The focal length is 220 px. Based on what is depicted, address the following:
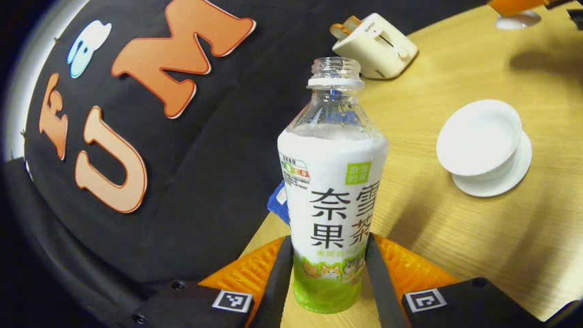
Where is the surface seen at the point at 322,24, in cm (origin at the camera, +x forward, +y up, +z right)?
(56.9, 52.0, 8.2)

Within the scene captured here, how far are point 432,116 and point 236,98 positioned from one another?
1.636 ft

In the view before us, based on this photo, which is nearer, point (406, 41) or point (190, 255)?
point (406, 41)

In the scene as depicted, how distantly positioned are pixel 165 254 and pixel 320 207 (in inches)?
31.55

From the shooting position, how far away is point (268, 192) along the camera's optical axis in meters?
0.680

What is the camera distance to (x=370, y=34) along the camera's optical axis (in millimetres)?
377

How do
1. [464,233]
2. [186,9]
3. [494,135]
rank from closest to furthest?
[494,135], [464,233], [186,9]

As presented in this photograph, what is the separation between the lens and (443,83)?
0.305 meters

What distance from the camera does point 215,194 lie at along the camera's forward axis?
63.9 cm

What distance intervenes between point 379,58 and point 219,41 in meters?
0.442

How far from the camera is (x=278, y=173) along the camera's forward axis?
2.208ft

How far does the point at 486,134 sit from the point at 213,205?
686mm

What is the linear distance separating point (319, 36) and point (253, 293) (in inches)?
28.91

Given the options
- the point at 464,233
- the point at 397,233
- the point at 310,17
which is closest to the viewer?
the point at 464,233

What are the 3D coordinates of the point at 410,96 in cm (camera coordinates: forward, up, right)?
(38.2, 15.9, 24.5)

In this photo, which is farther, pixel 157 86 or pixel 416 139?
pixel 157 86

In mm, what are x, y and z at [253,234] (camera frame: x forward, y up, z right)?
(704, -275, -138)

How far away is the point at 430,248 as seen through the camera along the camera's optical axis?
0.177 meters

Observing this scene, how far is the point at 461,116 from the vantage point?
15.3cm

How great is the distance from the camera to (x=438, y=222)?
187 millimetres

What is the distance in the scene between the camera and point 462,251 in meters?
0.141

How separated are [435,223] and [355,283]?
125 millimetres

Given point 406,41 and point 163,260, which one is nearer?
point 406,41
